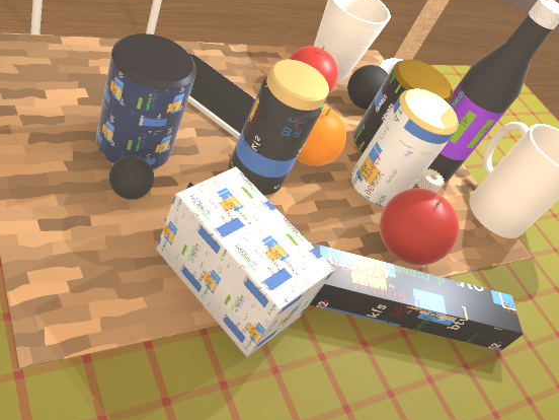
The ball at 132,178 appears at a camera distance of 0.509 m.
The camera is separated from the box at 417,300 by 0.536 m.
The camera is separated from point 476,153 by 0.798 m.
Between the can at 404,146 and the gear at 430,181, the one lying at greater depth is the gear.
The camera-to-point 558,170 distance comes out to 0.621 m.
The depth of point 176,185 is 0.569 m.
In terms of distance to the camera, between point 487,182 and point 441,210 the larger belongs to point 487,182.
